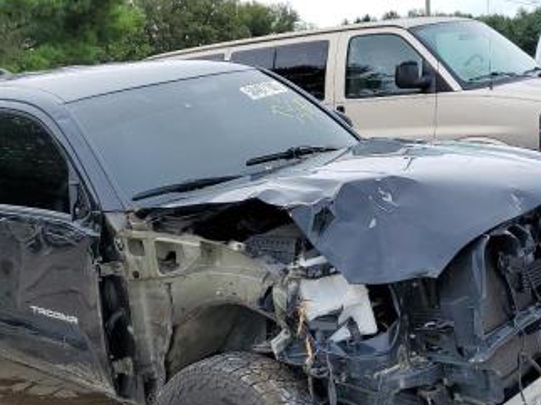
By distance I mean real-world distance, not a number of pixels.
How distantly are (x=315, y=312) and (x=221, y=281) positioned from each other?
0.42 meters

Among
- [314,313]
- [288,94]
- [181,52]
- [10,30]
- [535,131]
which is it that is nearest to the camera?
[314,313]

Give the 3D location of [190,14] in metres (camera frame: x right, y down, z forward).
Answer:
(-3.98, -9.23, 43.15)

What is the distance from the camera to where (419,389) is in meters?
3.04

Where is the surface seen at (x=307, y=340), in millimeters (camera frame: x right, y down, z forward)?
(127, 480, 3011)

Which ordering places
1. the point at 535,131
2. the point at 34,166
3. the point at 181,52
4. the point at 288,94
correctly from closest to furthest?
the point at 34,166
the point at 288,94
the point at 535,131
the point at 181,52

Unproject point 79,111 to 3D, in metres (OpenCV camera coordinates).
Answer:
(-0.88, -0.42, 3.97)

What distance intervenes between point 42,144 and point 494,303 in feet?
6.94

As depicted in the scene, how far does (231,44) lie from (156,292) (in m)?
6.18

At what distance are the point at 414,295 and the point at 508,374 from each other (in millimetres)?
530

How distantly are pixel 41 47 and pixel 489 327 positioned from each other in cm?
2195

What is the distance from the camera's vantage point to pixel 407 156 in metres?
3.76

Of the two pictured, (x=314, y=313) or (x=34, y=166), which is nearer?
(x=314, y=313)

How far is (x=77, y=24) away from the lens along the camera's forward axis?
24.1 metres

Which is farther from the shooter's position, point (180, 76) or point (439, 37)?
point (439, 37)

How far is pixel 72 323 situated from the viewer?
3.80m

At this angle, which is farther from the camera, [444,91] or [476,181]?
[444,91]

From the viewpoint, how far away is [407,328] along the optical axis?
3072mm

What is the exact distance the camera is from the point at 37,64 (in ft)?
75.1

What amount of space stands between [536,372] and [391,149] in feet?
3.90

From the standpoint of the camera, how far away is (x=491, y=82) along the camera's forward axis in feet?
26.8

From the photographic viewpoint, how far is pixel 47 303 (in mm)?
3920

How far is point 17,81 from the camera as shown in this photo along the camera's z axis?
4623 mm
